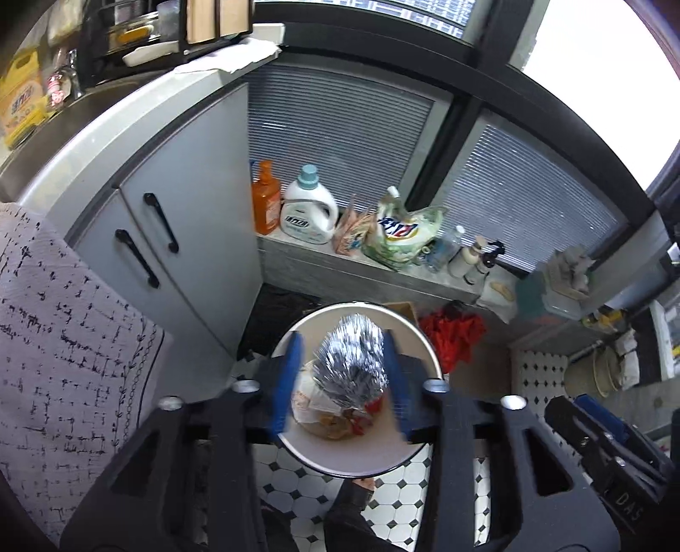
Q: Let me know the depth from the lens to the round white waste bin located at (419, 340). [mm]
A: 355
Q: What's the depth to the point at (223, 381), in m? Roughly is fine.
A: 0.76
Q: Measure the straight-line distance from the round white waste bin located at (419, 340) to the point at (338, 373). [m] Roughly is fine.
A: 0.26
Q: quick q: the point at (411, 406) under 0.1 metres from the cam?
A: Yes
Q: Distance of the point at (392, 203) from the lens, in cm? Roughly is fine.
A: 67
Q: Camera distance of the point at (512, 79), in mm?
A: 346
